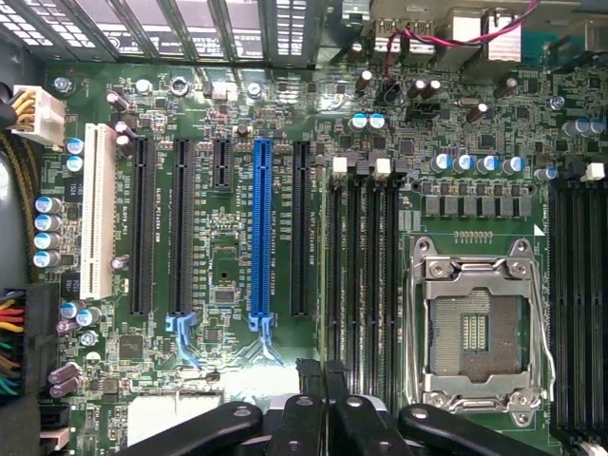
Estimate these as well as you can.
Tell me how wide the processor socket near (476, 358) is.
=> 79 mm
